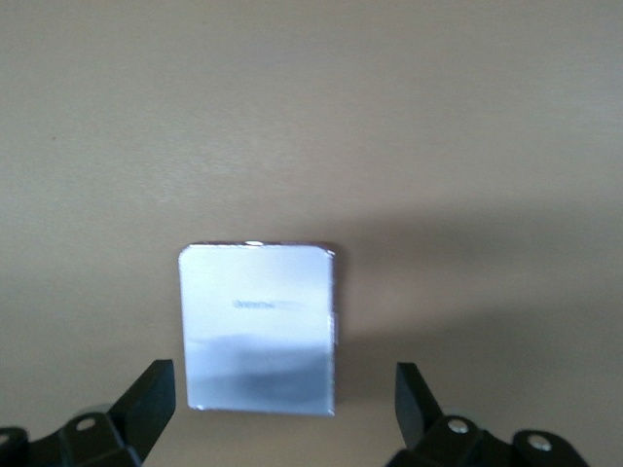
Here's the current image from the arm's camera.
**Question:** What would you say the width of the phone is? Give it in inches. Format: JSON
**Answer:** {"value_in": 2.9}

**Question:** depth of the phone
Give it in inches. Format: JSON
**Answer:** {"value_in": 7.0}

